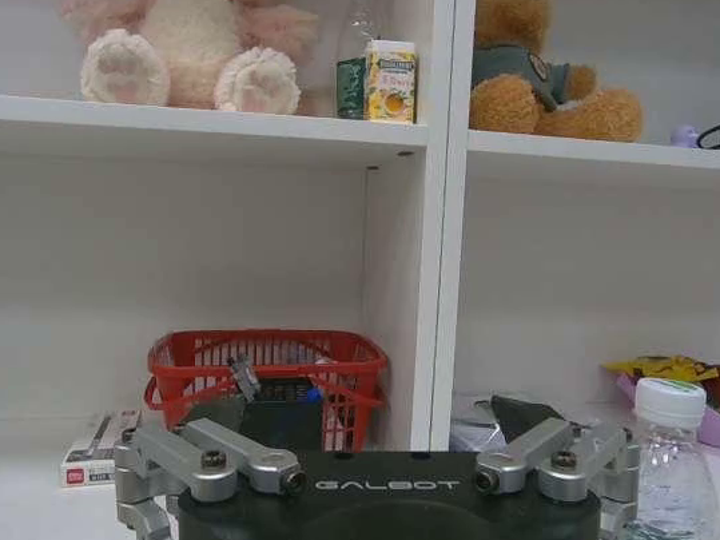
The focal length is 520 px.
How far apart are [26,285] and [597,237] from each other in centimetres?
76.9

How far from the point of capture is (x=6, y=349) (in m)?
0.619

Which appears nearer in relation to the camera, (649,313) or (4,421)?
(4,421)

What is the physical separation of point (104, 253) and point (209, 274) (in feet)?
0.418

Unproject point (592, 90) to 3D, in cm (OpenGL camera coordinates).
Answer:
(28.3, 21.9, -65.0)

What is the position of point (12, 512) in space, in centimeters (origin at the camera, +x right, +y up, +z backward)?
(-29.8, -20.8, -43.1)

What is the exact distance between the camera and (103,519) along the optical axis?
1.406 feet

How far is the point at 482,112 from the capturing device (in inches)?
19.49

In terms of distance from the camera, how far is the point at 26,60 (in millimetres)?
598

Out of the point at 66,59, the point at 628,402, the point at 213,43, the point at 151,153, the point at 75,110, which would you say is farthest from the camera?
the point at 628,402

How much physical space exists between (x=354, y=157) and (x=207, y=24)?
192mm

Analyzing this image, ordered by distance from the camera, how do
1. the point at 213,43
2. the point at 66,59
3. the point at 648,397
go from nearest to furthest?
the point at 648,397 → the point at 213,43 → the point at 66,59

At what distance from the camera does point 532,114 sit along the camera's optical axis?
0.496 meters

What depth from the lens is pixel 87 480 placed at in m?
0.480

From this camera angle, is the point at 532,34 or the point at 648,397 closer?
the point at 648,397

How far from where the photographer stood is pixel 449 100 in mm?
466

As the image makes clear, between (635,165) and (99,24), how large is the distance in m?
0.537

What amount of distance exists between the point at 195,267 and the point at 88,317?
0.144m

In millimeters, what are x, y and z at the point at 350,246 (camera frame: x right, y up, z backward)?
(-13, 30, -698)

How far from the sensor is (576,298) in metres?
0.776

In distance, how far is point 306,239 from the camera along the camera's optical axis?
685 millimetres

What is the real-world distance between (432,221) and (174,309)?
365 millimetres

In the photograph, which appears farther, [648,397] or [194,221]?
[194,221]
